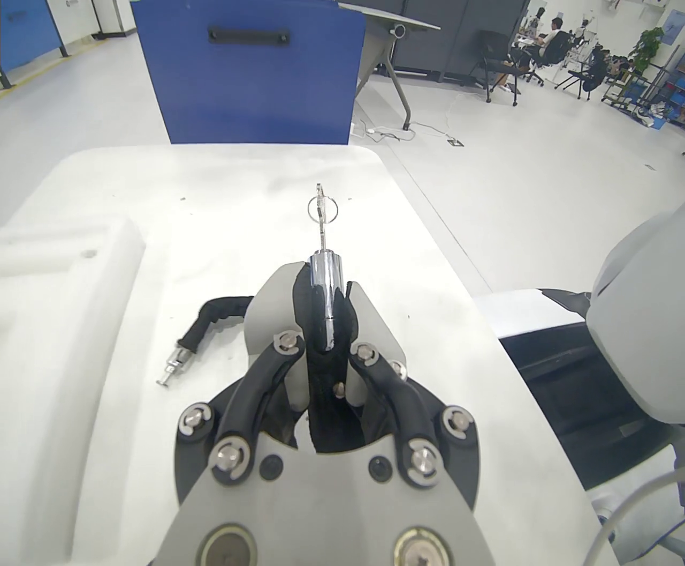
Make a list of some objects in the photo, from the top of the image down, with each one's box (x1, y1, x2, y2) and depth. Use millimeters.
gray cabinet: [356, 0, 529, 76], 3253 mm
blue box: [132, 0, 366, 145], 491 mm
black office chair: [477, 31, 524, 107], 3196 mm
black office chair: [524, 31, 573, 86], 3974 mm

